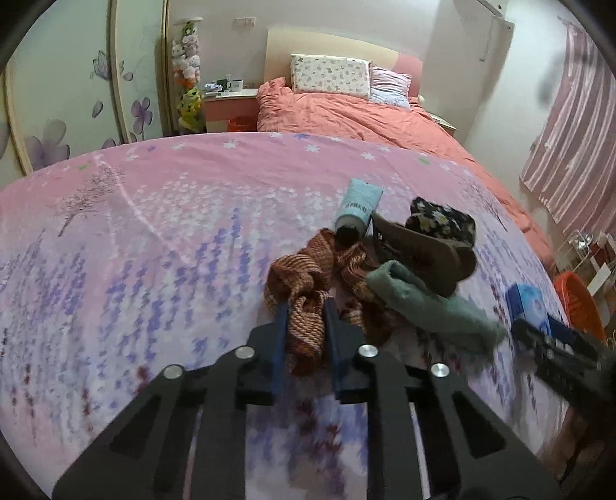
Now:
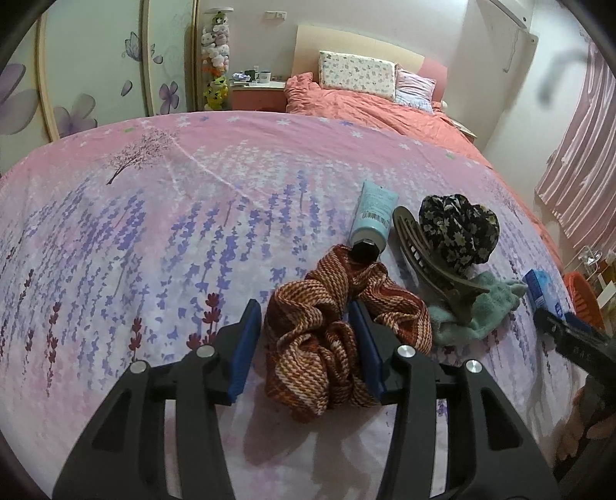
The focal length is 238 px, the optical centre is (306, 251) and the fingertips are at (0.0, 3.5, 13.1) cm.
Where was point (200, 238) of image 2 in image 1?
[130, 304]
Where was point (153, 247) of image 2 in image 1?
[89, 316]
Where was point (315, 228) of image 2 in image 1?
[242, 285]
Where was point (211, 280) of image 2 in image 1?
[140, 351]
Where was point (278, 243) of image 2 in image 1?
[201, 308]
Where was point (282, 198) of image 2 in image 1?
[210, 248]
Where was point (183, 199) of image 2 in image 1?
[117, 256]
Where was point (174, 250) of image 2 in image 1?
[108, 318]
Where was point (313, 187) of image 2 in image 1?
[247, 230]
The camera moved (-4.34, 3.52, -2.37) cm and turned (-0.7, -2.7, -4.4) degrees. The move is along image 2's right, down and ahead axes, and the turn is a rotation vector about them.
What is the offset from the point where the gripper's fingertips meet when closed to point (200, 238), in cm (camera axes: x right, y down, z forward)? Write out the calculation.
Same point in image 1: (130, 304)
Lens distortion: too large to triangulate
Estimated depth ≈ 15.8 cm
Right of the camera ≈ -7.6 cm
Down from the camera ≈ -0.9 cm
Offset = (right, down, depth) − fingertips = (-7.6, -0.9, 15.8) − (0.0, 3.5, 13.1) = (-7.6, -4.4, 2.7) cm
Between the fingers? no
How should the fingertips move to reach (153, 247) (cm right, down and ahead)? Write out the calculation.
Same point in image 1: (89, 316)
Lens distortion: too large to triangulate
Estimated depth ≈ 14.6 cm
Right of the camera ≈ -11.1 cm
Down from the camera ≈ -0.3 cm
Offset = (right, down, depth) − fingertips = (-11.1, -0.3, 14.6) − (0.0, 3.5, 13.1) = (-11.1, -3.8, 1.5) cm
Between the fingers? no
